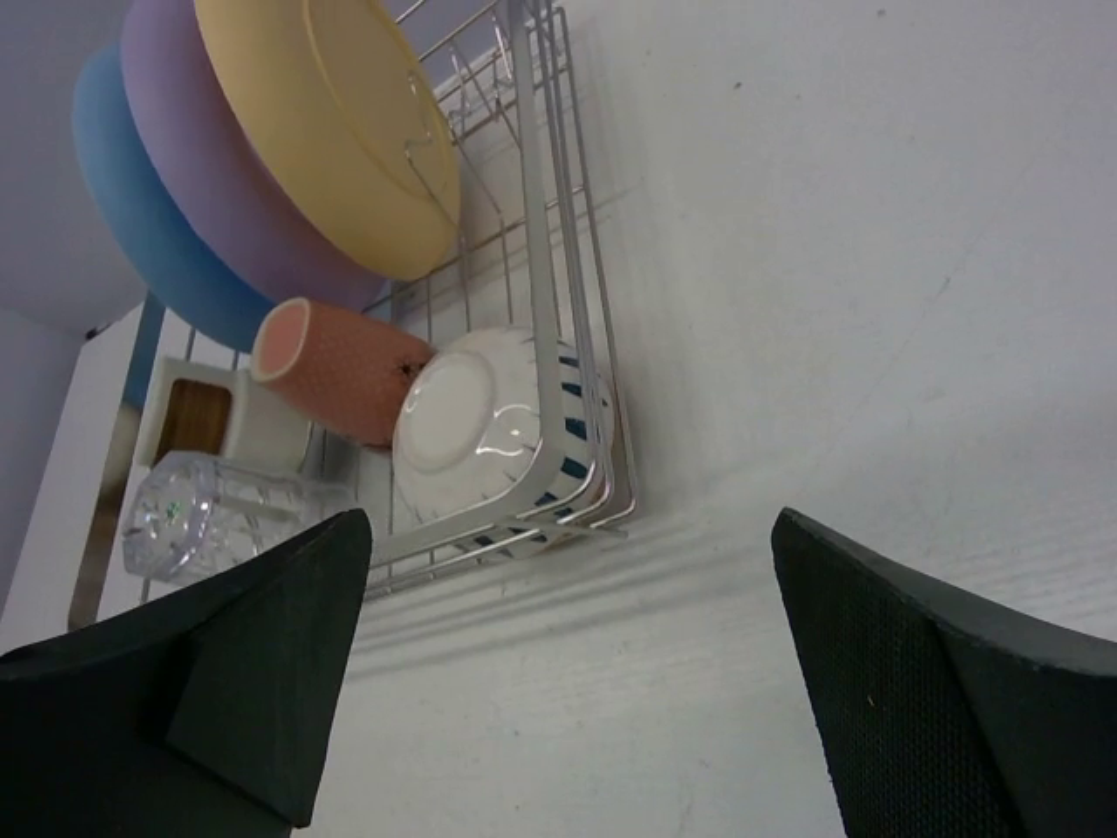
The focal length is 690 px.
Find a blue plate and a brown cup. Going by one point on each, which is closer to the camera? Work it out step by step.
Blue plate: at (180, 269), depth ≈ 35.5 cm
Brown cup: at (342, 367), depth ≈ 32.2 cm
Compare the depths: 32.2 < 35.5
Closer to the camera: brown cup
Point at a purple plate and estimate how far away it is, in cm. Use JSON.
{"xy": [238, 210], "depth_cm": 33.5}
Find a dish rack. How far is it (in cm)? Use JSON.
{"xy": [494, 109], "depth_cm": 49.2}
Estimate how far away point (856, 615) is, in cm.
10.6
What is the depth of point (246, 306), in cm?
37.6
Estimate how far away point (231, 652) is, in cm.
9.0
